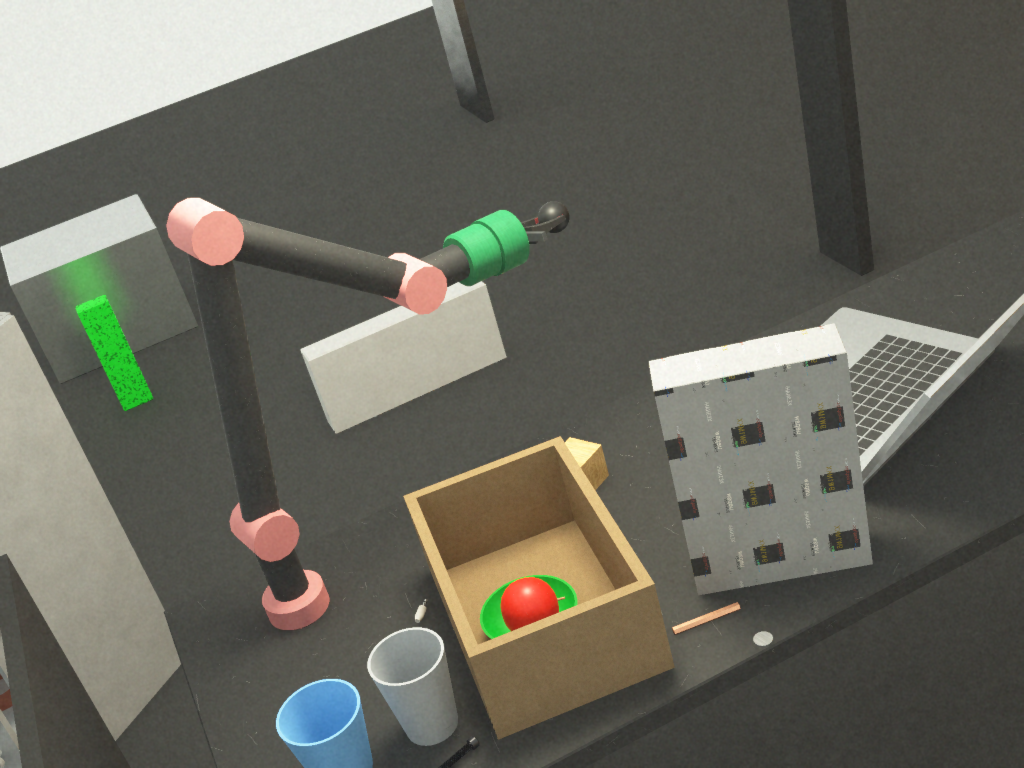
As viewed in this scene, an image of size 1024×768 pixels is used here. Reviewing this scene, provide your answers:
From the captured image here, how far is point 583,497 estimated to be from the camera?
4.949 feet

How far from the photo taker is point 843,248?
3.170 meters

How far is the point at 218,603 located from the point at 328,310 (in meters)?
2.036

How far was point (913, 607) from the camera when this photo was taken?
2.247m

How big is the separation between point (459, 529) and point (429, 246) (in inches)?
91.14

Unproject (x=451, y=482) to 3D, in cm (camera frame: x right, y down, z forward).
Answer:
(-7.1, 11.6, 157.2)

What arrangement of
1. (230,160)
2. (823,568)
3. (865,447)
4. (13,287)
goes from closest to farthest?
(823,568)
(865,447)
(13,287)
(230,160)

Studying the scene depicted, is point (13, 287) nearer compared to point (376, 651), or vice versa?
point (376, 651)

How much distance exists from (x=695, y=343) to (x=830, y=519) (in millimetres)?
1671

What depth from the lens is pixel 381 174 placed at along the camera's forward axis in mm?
4371

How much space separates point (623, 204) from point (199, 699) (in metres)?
2.481

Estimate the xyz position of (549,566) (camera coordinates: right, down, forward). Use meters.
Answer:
(0.045, 0.217, 1.586)

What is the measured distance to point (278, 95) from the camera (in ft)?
17.389

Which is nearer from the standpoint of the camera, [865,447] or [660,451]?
[865,447]

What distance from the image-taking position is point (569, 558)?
159.0 cm

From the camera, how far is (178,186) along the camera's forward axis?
472.4 centimetres

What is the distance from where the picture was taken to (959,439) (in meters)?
1.605
